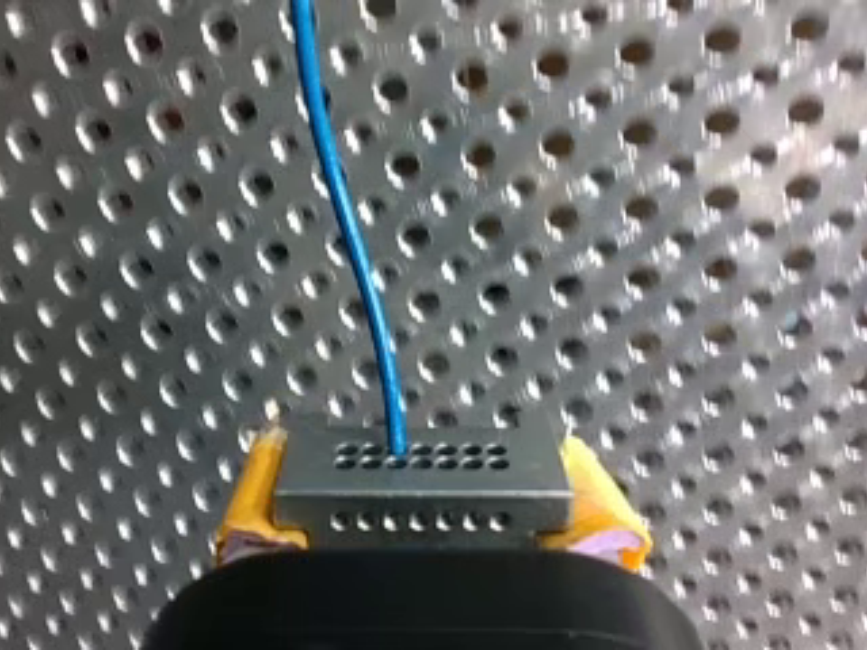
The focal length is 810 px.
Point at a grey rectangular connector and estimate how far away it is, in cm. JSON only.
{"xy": [472, 494], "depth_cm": 11.0}
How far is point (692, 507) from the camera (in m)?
0.254
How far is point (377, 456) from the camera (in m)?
0.119
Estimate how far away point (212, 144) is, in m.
0.217
